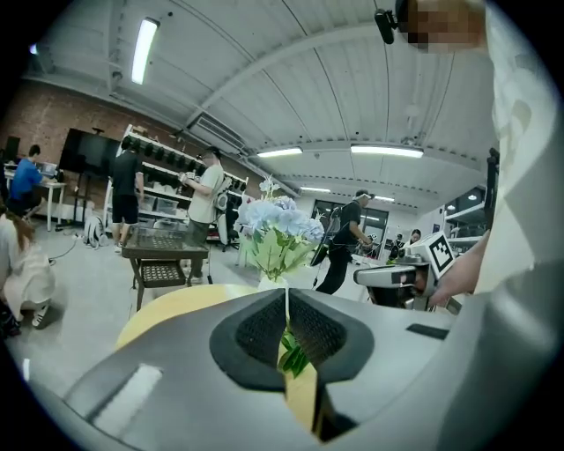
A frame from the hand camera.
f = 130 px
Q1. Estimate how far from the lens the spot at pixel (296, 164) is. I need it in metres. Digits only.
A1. 3.96

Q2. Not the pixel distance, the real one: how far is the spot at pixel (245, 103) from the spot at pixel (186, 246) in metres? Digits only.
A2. 2.50

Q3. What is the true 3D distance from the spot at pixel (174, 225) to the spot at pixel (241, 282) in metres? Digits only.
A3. 1.89

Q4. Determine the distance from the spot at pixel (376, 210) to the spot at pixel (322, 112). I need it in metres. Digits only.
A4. 4.40

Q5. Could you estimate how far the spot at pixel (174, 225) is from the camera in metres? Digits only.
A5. 2.32

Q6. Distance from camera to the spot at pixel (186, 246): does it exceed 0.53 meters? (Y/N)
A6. Y

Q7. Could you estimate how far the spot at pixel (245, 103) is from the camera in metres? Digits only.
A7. 1.84

